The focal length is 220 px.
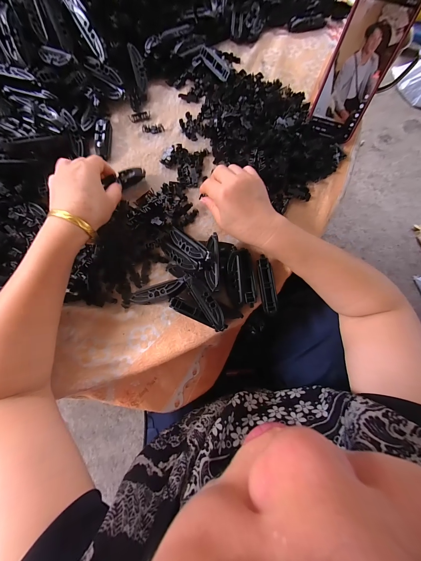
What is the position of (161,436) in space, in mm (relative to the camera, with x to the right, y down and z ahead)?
(-62, 197, 281)

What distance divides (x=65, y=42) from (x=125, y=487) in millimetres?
564

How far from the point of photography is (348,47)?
11.47 inches

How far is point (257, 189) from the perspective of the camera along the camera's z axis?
0.278 meters

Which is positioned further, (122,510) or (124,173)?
(124,173)

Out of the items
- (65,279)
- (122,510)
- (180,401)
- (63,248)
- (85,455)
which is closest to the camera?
(122,510)

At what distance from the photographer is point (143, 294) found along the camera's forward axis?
0.959 ft

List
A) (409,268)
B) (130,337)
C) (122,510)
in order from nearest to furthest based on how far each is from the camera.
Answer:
(122,510), (130,337), (409,268)

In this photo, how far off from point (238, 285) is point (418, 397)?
229 mm

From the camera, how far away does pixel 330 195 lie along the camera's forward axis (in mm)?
346

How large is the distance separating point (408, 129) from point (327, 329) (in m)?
1.250

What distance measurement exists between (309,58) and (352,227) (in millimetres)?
798

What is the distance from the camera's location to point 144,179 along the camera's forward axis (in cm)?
34.4

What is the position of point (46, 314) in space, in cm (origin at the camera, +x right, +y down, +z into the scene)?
(-18.5, 3.8, 25.1)

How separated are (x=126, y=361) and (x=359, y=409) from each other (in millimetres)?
265

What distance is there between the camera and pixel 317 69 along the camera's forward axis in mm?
387

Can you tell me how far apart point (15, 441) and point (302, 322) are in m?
0.394

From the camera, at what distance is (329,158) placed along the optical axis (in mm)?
338

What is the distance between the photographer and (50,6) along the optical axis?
307mm

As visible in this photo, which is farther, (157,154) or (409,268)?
(409,268)

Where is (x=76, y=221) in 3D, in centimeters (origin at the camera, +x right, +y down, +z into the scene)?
(-14.6, -6.5, 24.3)

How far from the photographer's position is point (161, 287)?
29.2 centimetres

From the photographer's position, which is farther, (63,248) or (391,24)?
(391,24)
